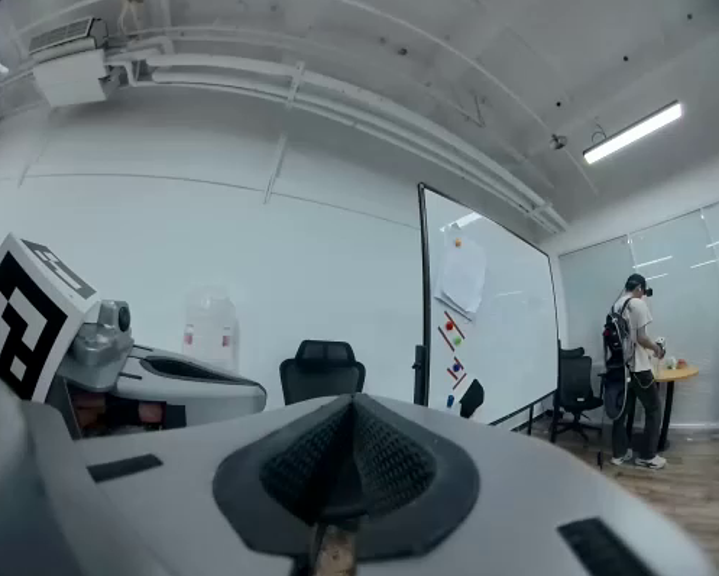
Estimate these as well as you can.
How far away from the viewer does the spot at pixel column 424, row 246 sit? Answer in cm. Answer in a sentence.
In camera coordinates, the spot at pixel column 424, row 246 has a depth of 70 centimetres.

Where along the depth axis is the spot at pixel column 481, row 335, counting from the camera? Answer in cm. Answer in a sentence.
The camera is separated from the spot at pixel column 481, row 335 by 75 centimetres.

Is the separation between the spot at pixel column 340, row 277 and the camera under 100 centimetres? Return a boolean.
false

